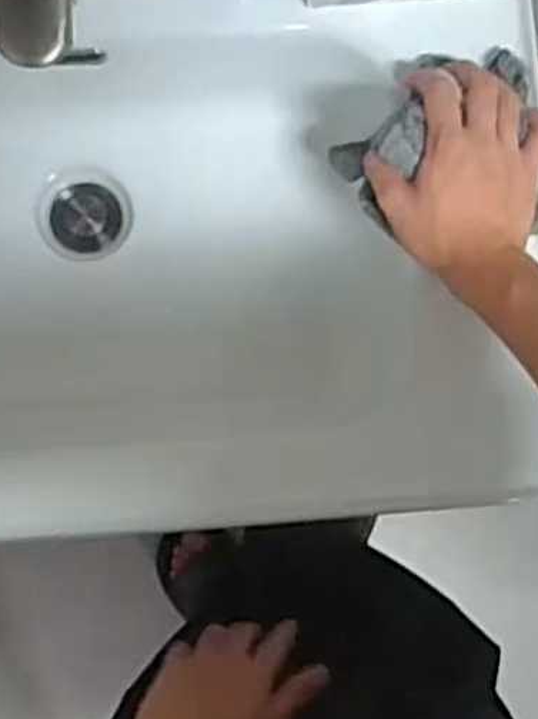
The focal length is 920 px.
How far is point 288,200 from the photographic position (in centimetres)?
77.7

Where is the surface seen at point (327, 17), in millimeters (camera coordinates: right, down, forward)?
(46, -267, 700)

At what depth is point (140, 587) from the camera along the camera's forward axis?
143.5cm

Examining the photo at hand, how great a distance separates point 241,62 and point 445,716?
1.679 ft

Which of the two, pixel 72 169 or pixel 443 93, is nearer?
pixel 443 93

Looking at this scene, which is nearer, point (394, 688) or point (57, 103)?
point (394, 688)

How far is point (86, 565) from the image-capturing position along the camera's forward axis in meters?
1.422

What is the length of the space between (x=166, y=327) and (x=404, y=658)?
337 mm

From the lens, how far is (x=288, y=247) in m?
0.786

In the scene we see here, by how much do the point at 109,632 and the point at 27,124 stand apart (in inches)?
35.34

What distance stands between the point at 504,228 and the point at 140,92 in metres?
0.339

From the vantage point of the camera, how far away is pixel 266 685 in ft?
2.111

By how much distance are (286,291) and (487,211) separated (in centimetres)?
24.4

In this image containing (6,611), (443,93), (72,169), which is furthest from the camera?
(6,611)

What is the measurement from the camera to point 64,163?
76.6cm

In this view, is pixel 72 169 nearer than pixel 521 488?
No

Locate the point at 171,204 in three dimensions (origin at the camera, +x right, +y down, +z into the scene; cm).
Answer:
(-8.4, -13.4, 78.7)

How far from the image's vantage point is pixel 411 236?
1.975 feet

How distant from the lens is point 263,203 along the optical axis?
0.782m

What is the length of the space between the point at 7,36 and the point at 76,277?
0.286m

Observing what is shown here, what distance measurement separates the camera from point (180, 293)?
80.2cm

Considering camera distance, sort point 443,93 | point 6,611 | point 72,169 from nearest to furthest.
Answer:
point 443,93
point 72,169
point 6,611

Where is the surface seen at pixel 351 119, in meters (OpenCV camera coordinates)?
(0.068, -0.198, 0.742)
